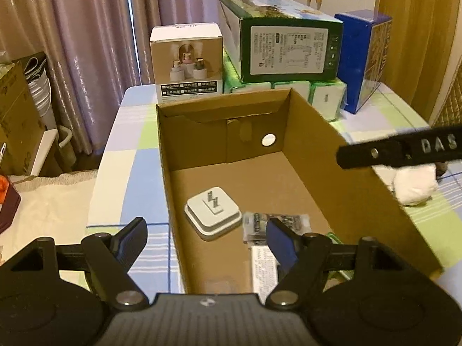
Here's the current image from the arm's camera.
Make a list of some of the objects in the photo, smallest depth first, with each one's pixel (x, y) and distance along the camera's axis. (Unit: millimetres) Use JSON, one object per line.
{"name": "small plastic packet", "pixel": [254, 224], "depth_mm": 328}
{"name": "white plug adapter", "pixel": [212, 213], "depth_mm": 337}
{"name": "crumpled white tissue", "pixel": [412, 186], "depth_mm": 345}
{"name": "blue box", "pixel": [365, 42], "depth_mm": 447}
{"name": "open cardboard box", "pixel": [270, 151], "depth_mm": 460}
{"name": "white brown product box", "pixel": [187, 59], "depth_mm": 462}

